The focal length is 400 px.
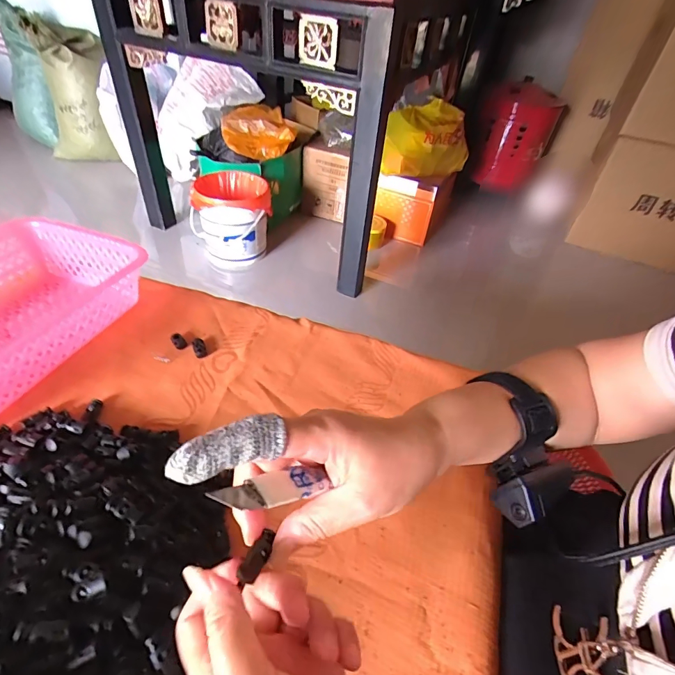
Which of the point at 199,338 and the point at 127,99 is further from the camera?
the point at 127,99

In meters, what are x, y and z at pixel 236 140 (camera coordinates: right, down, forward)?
(-0.371, -0.720, 1.447)

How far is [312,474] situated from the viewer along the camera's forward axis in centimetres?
22.4

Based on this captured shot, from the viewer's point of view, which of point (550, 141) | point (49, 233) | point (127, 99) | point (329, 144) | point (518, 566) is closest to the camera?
point (518, 566)

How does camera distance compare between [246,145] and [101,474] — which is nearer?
[101,474]

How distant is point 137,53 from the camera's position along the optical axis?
1.192 metres

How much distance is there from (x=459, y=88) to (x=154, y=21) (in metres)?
1.366

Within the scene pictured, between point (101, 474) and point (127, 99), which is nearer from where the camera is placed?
point (101, 474)

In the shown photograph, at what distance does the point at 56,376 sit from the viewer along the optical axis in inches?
17.01

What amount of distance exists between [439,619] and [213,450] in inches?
9.35

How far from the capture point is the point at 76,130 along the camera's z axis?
1910mm

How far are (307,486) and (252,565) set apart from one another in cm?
4.8

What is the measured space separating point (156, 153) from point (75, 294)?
1161mm

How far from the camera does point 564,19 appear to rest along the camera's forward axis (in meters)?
1.838

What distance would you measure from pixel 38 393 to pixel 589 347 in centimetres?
54.1

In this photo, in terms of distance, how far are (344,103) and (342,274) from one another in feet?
1.700

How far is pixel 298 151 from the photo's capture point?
1676 millimetres

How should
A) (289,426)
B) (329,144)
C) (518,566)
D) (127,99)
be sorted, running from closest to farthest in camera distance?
(289,426), (518,566), (127,99), (329,144)

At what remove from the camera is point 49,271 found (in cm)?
56.4

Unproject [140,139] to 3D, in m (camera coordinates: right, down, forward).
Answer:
(-0.719, -0.724, 1.445)

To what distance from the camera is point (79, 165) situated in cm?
206.6

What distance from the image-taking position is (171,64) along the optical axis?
1935 millimetres

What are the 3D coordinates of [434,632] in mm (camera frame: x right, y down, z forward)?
(72, 218, 292)
